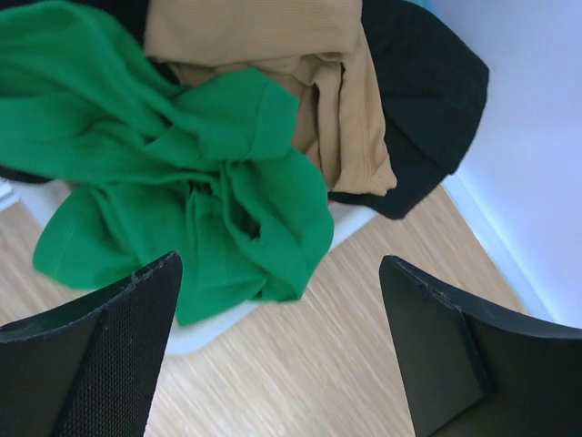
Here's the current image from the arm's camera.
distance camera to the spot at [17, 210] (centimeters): 33
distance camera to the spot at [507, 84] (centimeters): 31
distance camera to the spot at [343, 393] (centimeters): 38
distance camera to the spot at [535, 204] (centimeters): 37
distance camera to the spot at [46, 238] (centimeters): 22
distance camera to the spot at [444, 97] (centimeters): 30
